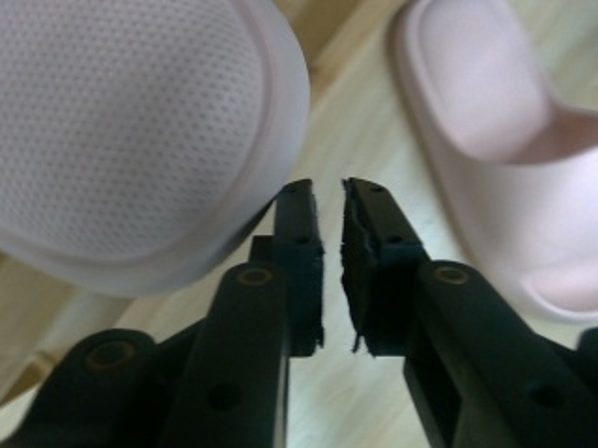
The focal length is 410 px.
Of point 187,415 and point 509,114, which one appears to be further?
point 509,114

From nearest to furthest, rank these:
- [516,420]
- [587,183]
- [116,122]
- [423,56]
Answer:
1. [516,420]
2. [116,122]
3. [587,183]
4. [423,56]

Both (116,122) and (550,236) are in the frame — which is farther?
(550,236)

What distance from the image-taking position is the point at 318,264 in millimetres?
87

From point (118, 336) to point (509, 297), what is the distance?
28.4cm

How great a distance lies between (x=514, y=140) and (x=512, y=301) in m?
0.115

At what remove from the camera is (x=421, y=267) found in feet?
0.266

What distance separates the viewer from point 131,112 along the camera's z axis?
5.00 inches

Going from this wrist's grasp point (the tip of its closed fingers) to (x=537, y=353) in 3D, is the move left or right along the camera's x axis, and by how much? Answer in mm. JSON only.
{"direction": "right", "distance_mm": 28}

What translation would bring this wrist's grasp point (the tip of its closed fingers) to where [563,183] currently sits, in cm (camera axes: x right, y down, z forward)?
(14.6, -1.8, 12.2)

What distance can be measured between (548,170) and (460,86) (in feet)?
0.336

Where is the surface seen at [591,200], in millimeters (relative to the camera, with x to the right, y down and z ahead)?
(172, -14, 234)

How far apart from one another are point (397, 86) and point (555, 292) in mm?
182

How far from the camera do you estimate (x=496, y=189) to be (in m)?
0.249

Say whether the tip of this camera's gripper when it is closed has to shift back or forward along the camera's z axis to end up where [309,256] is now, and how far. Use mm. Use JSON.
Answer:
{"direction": "back", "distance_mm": 22}

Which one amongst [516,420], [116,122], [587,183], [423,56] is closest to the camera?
[516,420]

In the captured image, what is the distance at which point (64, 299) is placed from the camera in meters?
0.301

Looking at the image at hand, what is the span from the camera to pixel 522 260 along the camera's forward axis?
26.0 centimetres

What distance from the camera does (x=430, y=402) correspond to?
7.4 centimetres

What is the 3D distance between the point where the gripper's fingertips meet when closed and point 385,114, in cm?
21.5

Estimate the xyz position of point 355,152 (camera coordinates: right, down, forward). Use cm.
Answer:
(4.2, -5.3, 30.1)

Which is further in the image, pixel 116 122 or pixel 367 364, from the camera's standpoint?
pixel 367 364

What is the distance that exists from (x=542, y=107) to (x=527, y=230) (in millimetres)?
101

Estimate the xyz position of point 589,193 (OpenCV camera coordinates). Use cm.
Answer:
(16.9, -1.8, 23.2)

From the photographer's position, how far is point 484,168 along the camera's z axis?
24.9 cm

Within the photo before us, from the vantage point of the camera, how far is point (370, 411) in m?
0.309

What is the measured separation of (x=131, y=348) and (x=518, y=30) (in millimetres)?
342
